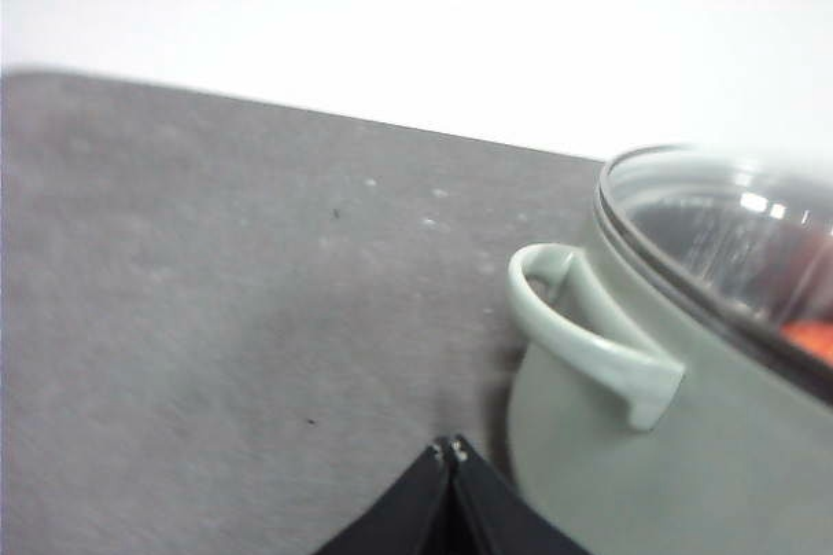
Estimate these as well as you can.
approach-axis distance from fingertips to the lid at (769, 247)	0.201 metres
claw alignment to the steamer at (604, 467)	right 0.051 metres; down 0.043 metres
the lid at (769, 247) L-R distance from jaws	right 0.164 metres
